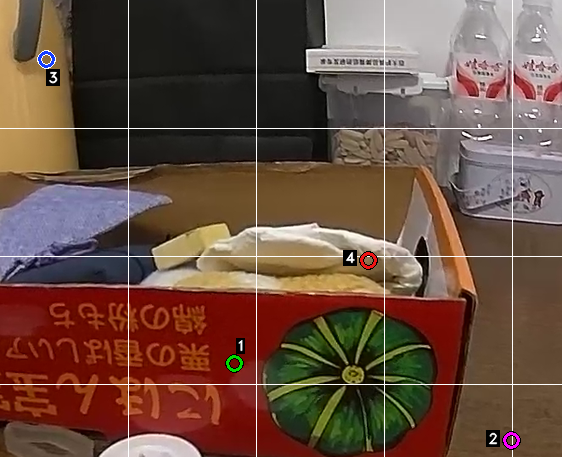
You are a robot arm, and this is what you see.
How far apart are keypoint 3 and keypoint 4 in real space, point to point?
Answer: 398 millimeters.
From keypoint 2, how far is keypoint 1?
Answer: 120 millimeters.
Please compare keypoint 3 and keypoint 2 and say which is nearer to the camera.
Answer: Keypoint 2.
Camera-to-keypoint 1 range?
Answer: 212 millimeters.
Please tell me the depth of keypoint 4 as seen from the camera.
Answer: 260 millimeters.
